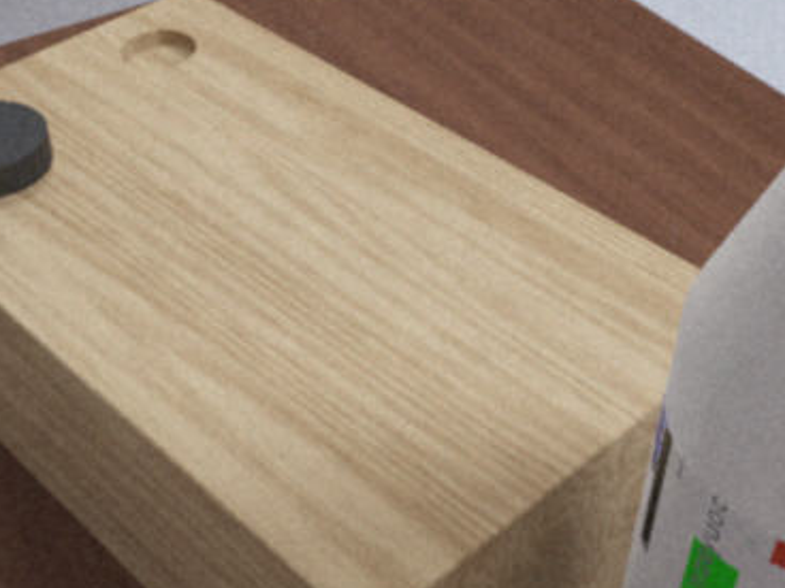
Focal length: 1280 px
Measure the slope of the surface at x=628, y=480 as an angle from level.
90°
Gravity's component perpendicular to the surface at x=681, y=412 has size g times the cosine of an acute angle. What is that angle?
90°
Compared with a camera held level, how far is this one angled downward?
41°
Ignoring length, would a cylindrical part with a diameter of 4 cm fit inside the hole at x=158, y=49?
no
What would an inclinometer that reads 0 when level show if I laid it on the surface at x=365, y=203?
0°
